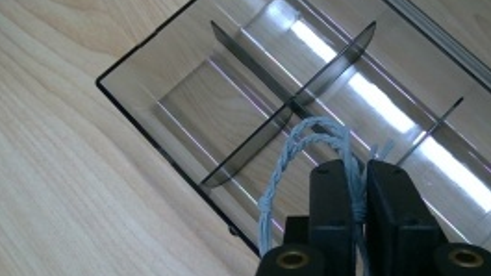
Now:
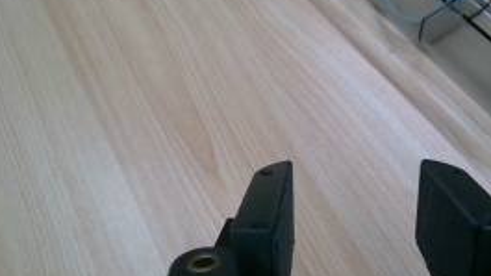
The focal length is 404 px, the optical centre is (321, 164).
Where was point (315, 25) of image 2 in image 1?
[181, 241]
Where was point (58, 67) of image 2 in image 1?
out of view
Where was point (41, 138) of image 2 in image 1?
out of view
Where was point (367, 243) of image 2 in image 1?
out of view
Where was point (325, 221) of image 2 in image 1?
out of view
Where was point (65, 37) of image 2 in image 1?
out of view
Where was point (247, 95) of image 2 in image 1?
out of view
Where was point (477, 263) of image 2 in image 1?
on the gripper
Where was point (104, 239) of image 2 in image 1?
out of view
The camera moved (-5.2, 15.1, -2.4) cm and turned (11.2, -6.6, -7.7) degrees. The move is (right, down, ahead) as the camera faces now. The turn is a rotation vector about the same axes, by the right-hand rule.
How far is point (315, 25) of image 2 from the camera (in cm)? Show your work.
Same point in image 1: (181, 241)
Lens distortion: small
Corrected for the turn = (181, 241) rotated by (-11.2, 6.6, 7.7) degrees = (211, 305)
Shift in y = 305 - 25 = 280 px
Pixels from centre = 305 - 164 = 141 px
Depth = (focal length * move down - pixels from centre * move ahead) / shift = (404 * 15.1 - 141 * (-2.4)) / 280 = (6100.4 - (-338.4)) / 280 = 6438.8 / 280 = 23.0 cm
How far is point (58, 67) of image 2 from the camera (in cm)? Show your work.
Same point in image 1: out of view, so can't triangulate
Depth by eye ≈ 22.6 cm
